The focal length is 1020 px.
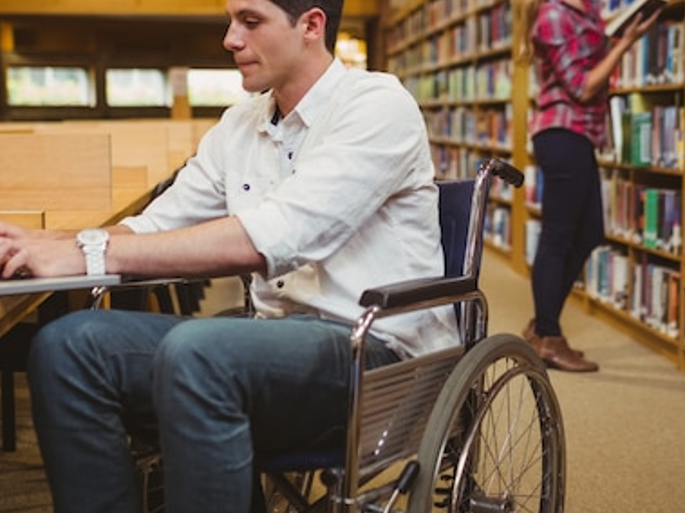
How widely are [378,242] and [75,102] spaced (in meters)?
10.7

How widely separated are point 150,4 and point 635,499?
31.9 ft

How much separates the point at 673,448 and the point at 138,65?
9.89 meters

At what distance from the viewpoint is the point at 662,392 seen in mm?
3422

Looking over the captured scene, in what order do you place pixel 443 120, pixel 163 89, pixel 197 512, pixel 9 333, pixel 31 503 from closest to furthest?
pixel 197 512, pixel 9 333, pixel 31 503, pixel 443 120, pixel 163 89

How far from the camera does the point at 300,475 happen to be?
201 cm

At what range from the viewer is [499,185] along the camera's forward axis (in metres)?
7.02

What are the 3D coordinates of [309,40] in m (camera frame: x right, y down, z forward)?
(-0.05, -0.36, 1.69)

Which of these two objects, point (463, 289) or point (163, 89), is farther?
point (163, 89)

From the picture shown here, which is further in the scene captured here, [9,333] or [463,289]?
[9,333]

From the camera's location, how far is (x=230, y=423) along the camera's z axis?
4.29 ft

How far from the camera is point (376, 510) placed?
4.48 feet

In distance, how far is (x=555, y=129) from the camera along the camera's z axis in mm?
3612

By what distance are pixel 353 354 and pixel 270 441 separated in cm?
20

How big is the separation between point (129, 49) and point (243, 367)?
11.7 m

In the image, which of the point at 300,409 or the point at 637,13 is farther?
the point at 637,13

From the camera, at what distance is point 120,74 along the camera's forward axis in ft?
38.4

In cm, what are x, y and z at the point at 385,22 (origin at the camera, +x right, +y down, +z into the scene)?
(48, -260, 1129)

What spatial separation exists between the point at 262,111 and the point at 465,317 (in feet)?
1.65

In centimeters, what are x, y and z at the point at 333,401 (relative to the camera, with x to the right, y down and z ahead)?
(-1, 20, 143)

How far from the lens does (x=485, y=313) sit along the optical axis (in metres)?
1.66

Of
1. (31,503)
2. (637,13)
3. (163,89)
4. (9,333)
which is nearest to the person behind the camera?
(9,333)

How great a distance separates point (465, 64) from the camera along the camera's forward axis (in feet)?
25.6
